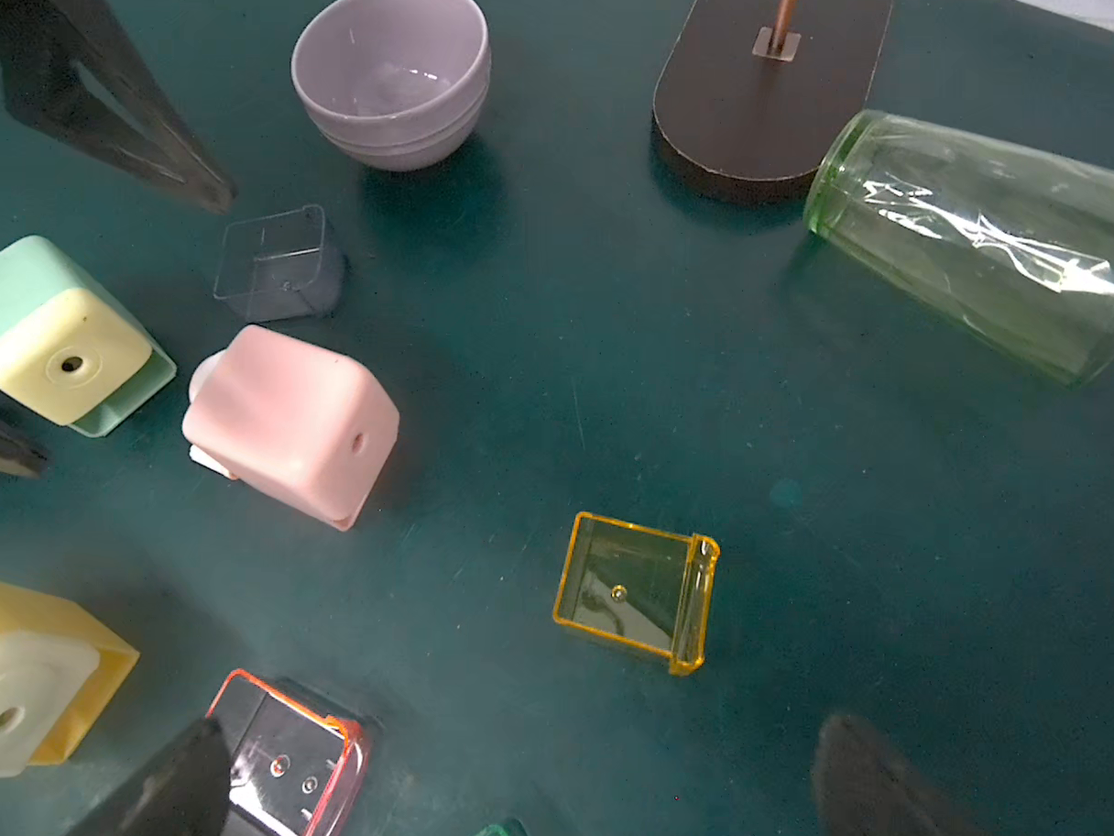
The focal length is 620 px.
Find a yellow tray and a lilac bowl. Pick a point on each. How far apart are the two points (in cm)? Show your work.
Yellow tray: pixel (638, 593), depth ≈ 27.5 cm
Lilac bowl: pixel (390, 72), depth ≈ 40.2 cm
Gap in the image plane ≈ 31.0 cm
Depth gap = 40.2 − 27.5 = 12.7 cm
Total distance = √(gap in the image plane² + depth gap²) = √(31.0² + 12.7²) = 33.5 cm
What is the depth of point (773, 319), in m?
0.333
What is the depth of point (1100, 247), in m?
0.261
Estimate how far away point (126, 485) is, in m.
0.323
